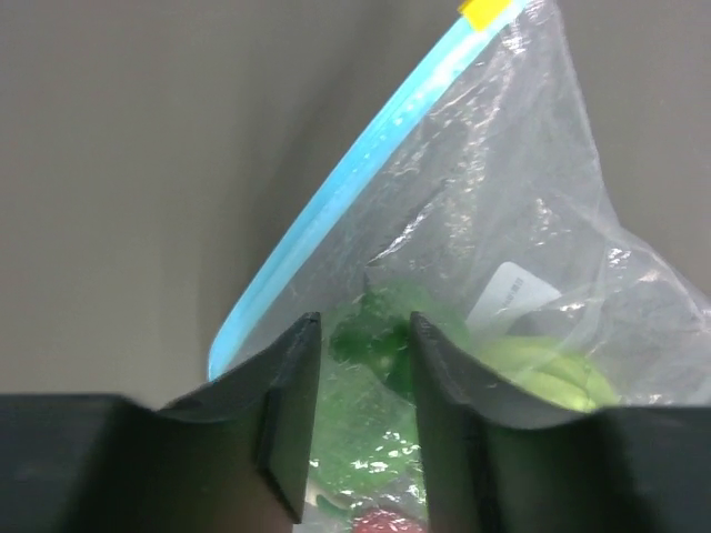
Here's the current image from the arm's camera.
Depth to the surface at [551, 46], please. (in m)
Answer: 0.208 m
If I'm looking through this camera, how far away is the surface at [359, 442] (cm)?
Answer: 15.3 cm
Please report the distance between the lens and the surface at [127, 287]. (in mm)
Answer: 224 mm
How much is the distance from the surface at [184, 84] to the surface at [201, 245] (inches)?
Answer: 3.1 in
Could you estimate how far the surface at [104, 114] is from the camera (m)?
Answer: 0.208 m
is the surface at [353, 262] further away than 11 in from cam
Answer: no
